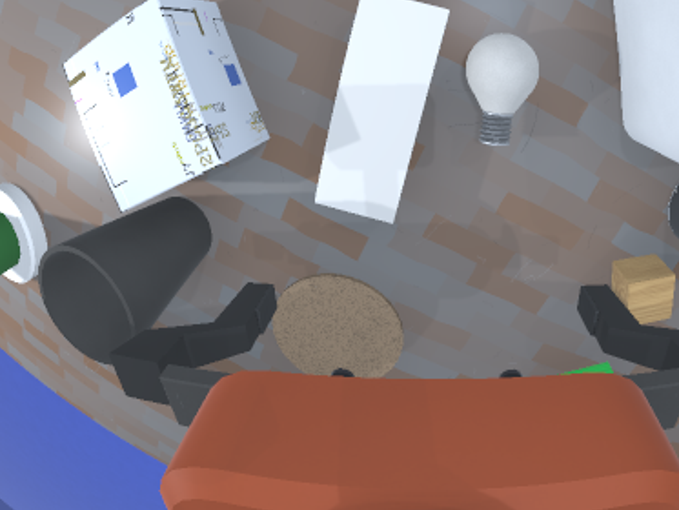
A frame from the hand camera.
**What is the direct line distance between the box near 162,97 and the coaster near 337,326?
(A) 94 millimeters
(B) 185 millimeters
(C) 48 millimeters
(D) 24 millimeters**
B

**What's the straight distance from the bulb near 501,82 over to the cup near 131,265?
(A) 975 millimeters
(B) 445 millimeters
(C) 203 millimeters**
C

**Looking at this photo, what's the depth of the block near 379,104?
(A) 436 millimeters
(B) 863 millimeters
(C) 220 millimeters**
C

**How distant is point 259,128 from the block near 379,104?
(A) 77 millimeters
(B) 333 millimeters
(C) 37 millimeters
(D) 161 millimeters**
A

